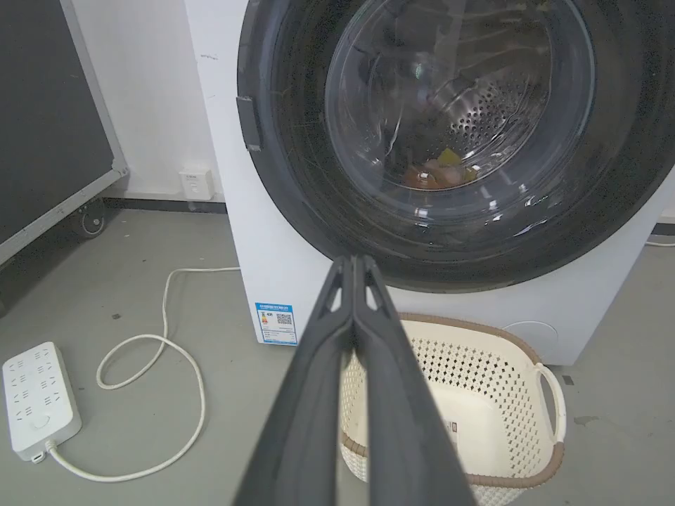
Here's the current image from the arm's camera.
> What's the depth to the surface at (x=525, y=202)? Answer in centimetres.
42.6 centimetres.
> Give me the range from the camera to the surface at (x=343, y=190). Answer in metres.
0.465 metres.
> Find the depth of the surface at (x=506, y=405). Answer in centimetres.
55.9 centimetres.
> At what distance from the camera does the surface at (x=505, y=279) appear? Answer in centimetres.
46.5 centimetres.
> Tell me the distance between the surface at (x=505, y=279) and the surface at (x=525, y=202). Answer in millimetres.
110 millimetres.
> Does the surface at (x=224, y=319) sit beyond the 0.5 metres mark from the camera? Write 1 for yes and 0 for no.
1
